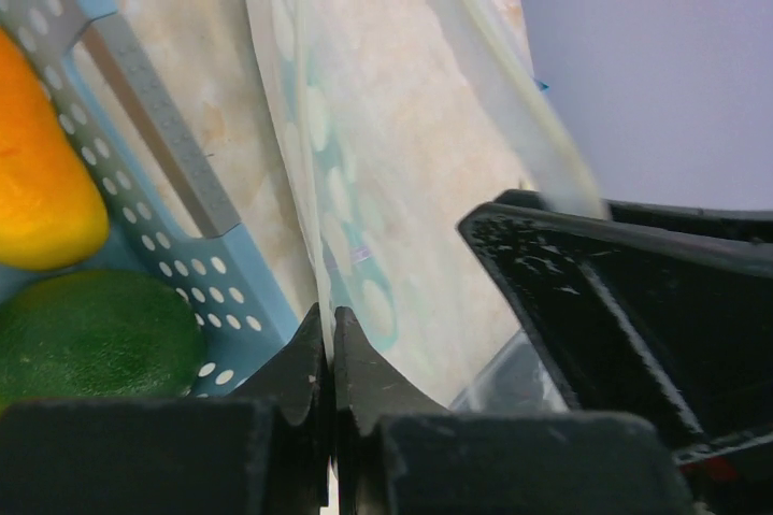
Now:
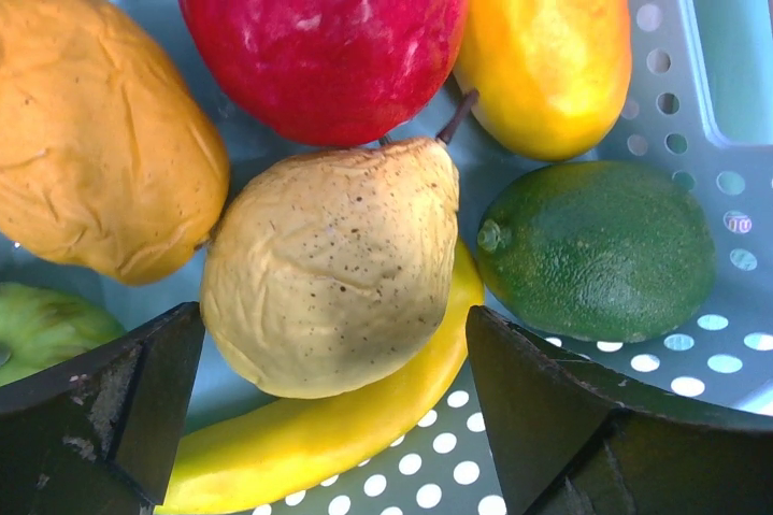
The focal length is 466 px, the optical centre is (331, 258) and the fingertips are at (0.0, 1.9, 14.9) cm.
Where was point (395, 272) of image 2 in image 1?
out of view
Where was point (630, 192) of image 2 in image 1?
[73, 304]
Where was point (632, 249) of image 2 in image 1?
[72, 355]
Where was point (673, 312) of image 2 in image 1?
[150, 390]
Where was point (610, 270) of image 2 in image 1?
[55, 377]
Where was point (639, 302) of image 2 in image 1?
[94, 398]
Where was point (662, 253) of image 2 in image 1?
[108, 351]
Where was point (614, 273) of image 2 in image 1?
[60, 379]
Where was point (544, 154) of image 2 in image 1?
[33, 267]
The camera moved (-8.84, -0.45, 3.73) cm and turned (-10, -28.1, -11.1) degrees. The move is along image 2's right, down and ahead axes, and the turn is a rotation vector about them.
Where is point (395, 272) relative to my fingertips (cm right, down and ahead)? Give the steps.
Match in image 1: out of view, so can't triangulate
Estimated depth ≈ 11.6 cm
Right of the camera = (x − centre x) × depth / focal length = (395 − 331) × 11.6 / 466 = 1.6 cm
Down from the camera = (y − centre y) × depth / focal length = (272 − 258) × 11.6 / 466 = 0.3 cm
Offset = (right, down, depth) − fingertips = (1.6, 0.3, 11.6) − (0.0, 1.9, 14.9) = (1.6, -1.6, -3.3) cm
Between the fingers? no
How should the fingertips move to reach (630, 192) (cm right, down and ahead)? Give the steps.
Match in image 1: (73, 304)
Lens distortion: small
With the camera's turn undone = (73, 304) rotated by (10, 28.1, 11.1) degrees = (327, 197)
Parallax in x = 327 − 630 = -303 px
Pixels from centre = 327 − 331 = -4 px
Depth = (focal length × move right − pixels from centre × move ahead) / parallax = (466 × (-8.84) − (-4) × 3.73) / (-303) = (-4119.44 − (-14.92)) / (-303) = -4104.52 / (-303) = 13.5 cm
Right of the camera = (x − centre x) × depth / focal length = (630 − 331) × 13.5 / 466 = 8.7 cm
Down from the camera = (y − centre y) × depth / focal length = (192 − 258) × 13.5 / 466 = -1.9 cm
Offset = (right, down, depth) − fingertips = (8.7, -1.9, 13.5) − (0.0, 1.9, 14.9) = (8.7, -3.8, -1.4) cm
Between the fingers? no
